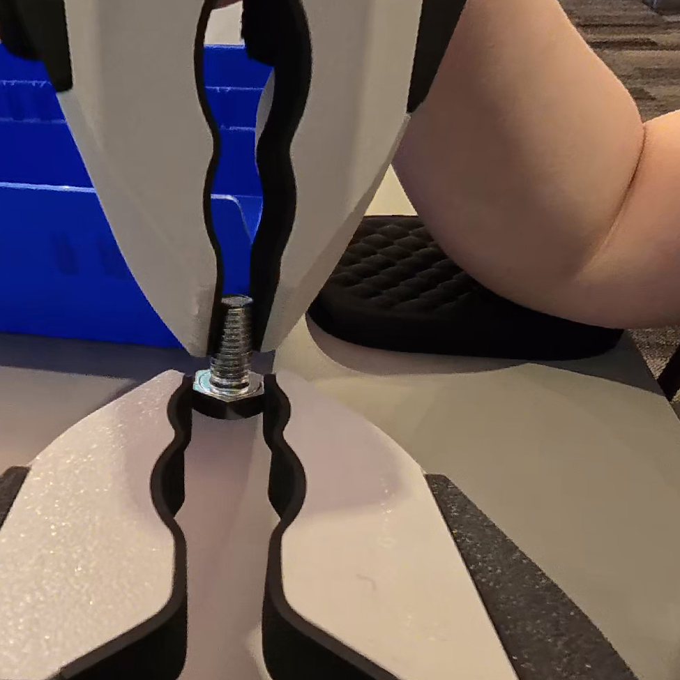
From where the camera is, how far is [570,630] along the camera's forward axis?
0.073 metres

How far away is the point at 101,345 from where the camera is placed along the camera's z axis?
31.2 cm

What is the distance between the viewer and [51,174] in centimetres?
44.4

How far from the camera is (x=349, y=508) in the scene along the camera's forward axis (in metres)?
0.087

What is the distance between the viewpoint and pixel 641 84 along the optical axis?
2.960m

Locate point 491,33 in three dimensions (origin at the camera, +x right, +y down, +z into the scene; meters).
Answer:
(0.051, -0.114, 0.248)

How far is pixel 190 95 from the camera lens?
100mm

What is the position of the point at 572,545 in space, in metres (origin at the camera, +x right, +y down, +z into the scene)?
(0.094, 0.090, 0.254)

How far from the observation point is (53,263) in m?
0.268

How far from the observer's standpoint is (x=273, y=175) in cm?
11.8

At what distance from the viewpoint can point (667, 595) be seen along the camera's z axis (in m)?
0.242

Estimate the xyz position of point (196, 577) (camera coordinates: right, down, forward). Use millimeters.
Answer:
(-61, 99, 215)
